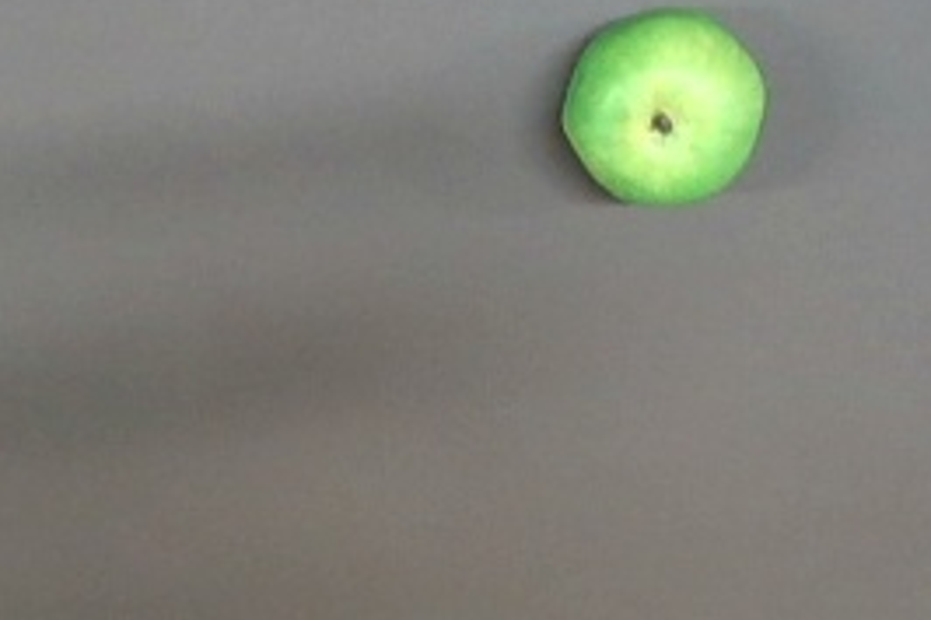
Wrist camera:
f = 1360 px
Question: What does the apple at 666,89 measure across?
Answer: 7.6cm

